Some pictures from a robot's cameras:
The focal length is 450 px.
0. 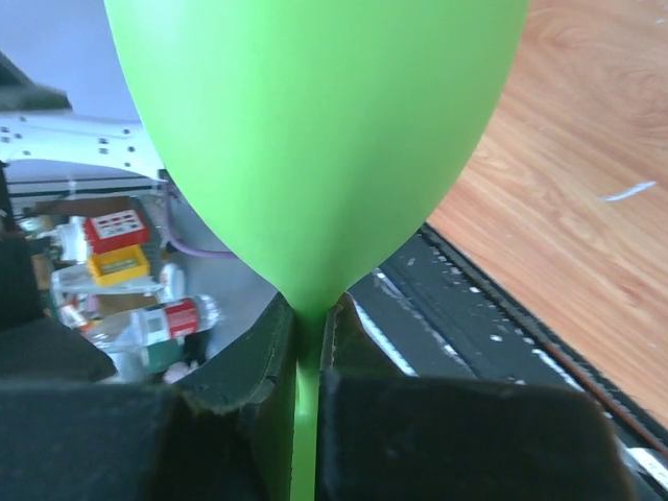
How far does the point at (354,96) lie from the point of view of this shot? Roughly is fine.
Roughly 8 cm.

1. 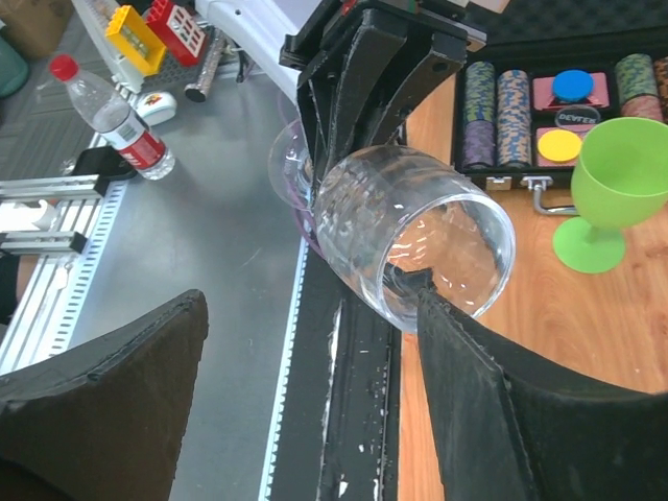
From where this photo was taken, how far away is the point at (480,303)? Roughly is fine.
Somewhere near 18 cm.

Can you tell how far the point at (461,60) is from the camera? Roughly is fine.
Around 22 cm.

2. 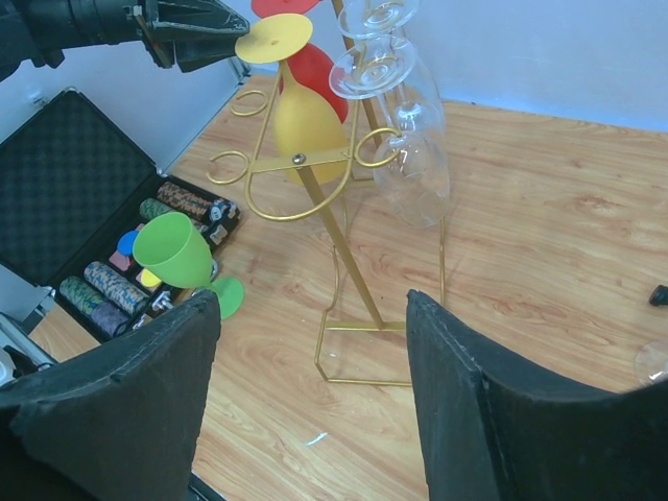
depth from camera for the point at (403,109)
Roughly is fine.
Around 46 cm.

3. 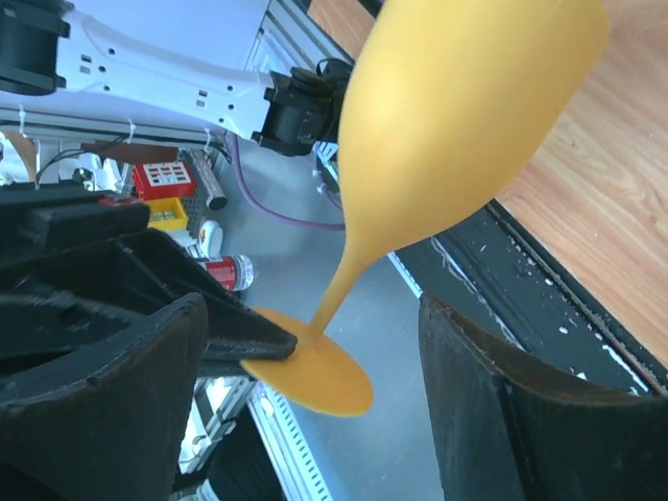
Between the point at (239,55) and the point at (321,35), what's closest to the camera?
The point at (321,35), I think.

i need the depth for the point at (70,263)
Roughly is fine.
The camera is 15 cm from the point at (70,263).

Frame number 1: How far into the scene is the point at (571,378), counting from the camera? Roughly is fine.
It's about 8 cm away.

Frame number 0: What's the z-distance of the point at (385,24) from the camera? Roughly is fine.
I'd say 7 cm.

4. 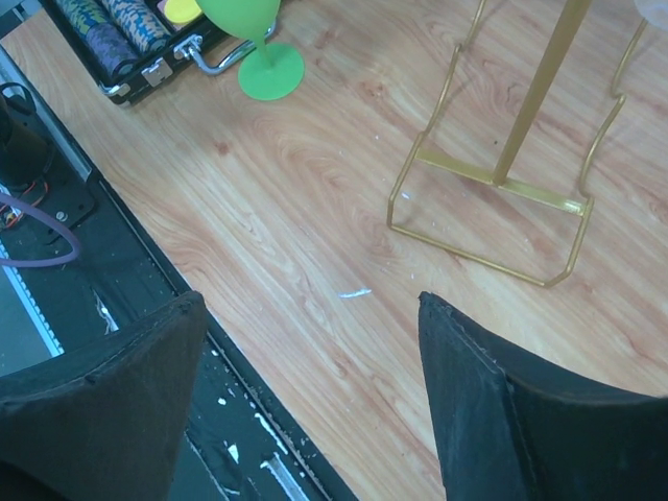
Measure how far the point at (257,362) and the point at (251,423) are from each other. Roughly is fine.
Just about 5 cm.

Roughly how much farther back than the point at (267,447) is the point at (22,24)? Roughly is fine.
It's 18 cm deeper.

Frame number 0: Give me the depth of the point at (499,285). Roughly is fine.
Roughly 37 cm from the viewpoint.

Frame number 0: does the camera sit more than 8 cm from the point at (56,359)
yes

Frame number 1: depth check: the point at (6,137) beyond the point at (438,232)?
yes

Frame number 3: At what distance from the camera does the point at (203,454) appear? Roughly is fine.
That's 94 cm.

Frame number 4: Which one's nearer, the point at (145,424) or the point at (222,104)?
The point at (145,424) is nearer.

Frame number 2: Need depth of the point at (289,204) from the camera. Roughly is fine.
76 cm.

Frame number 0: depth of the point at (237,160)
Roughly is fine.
Estimated at 9 cm.

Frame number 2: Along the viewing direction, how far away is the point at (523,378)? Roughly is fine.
Close to 8 cm.

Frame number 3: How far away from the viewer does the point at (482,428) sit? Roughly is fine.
About 8 cm from the camera.

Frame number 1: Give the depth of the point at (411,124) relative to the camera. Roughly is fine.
67 cm, roughly.

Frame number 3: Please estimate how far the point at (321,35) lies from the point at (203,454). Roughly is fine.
Roughly 84 cm.

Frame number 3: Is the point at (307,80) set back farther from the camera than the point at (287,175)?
no

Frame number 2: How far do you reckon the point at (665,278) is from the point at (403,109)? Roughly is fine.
My estimate is 37 cm.

